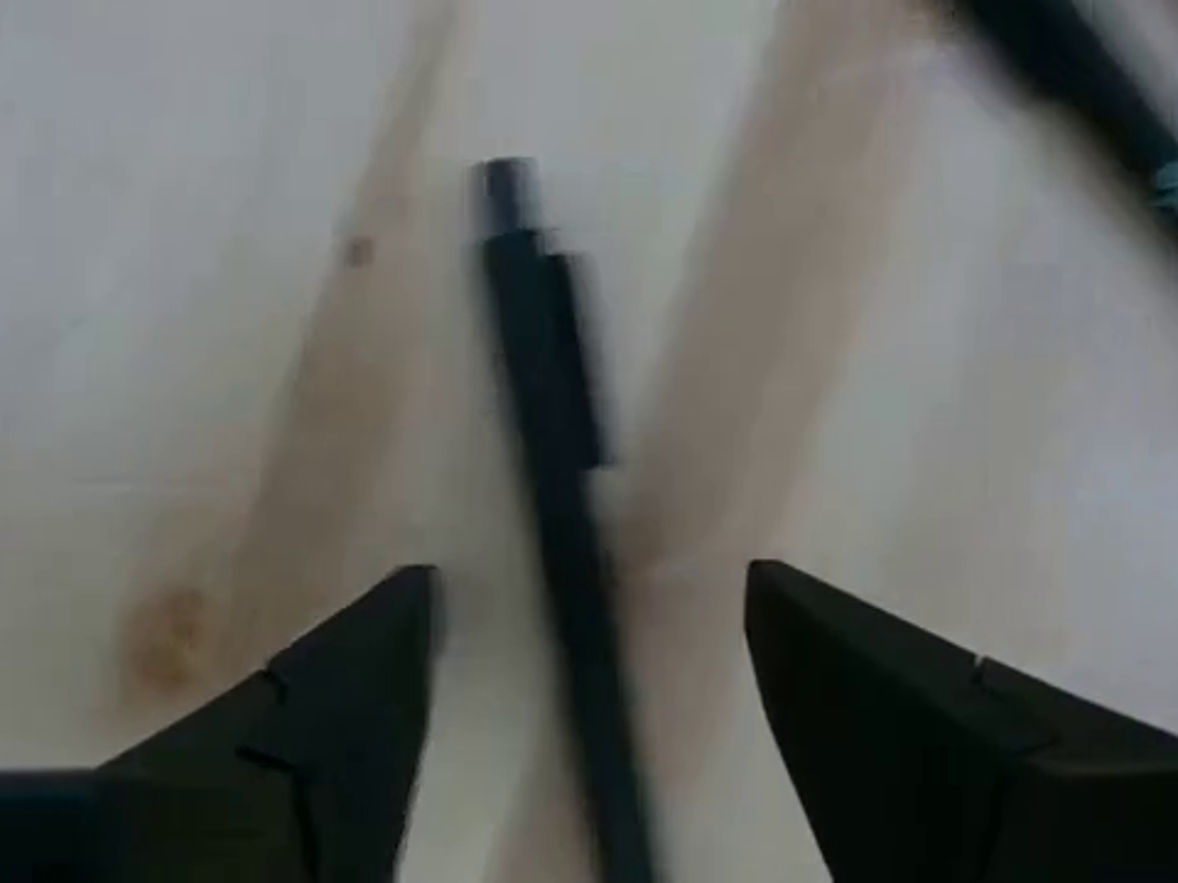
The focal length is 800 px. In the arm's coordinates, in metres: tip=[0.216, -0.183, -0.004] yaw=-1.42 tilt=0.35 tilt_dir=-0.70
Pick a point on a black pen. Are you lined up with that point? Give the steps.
Black pen: pixel (553, 494)
Going straight down, the gripper lands at: (579, 584)
Gap right in the image ≈ -0.003 m
Gap up in the image ≈ 0.013 m
Image right, in the arm's axes = (cos(yaw), sin(yaw)) = (cos(-1.42), sin(-1.42)) = (0.150, -0.989)
Image up, in the arm's axes = (-sin(yaw), cos(yaw)) = (0.989, 0.150)
Move = gap right * image right + gap up * image up = -0.003 * (0.150, -0.989) + 0.013 * (0.989, 0.150) = (0.012, 0.005) m
Goal = tip + move = (0.216, -0.183) + (0.012, 0.005) = (0.228, -0.178) m
Length of the move = sqrt(0.012^2 + 0.005^2) = 0.013 m
Lined up (within 0.02 m)? 0.013 < 0.02, so yes
